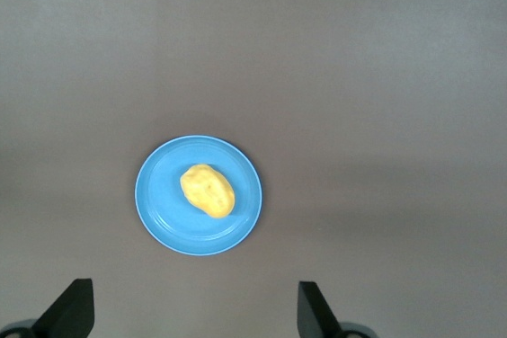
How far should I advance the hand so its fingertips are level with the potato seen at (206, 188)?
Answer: Approximately 33.9 cm.
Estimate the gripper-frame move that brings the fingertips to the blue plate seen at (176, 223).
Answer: 5.9 cm left, then 8.7 cm down, then 40.1 cm forward.
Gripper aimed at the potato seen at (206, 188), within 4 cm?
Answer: Yes.
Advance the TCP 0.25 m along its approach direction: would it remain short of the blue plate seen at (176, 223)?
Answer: Yes.
